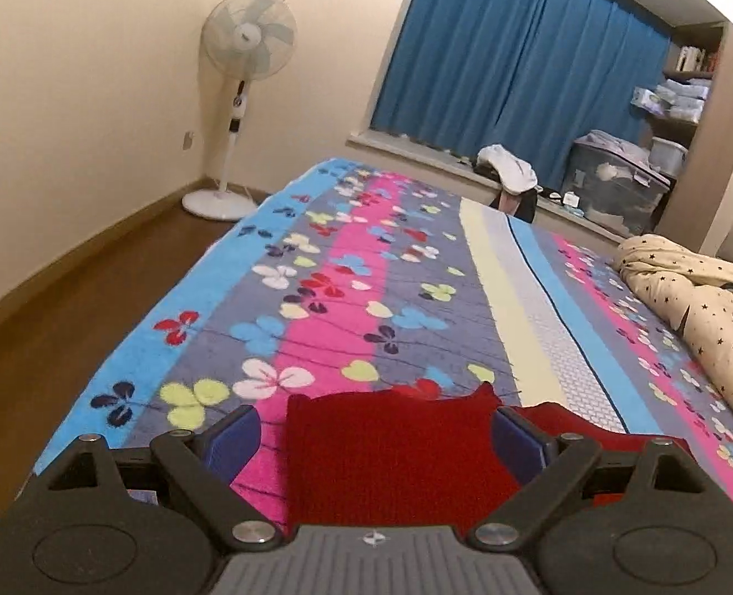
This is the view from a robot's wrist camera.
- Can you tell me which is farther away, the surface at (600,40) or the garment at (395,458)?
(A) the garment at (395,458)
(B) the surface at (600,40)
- (B) the surface at (600,40)
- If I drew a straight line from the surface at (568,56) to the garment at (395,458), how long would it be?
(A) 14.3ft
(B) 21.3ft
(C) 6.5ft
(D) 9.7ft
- (D) 9.7ft
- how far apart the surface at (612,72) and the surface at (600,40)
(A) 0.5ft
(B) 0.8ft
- (B) 0.8ft
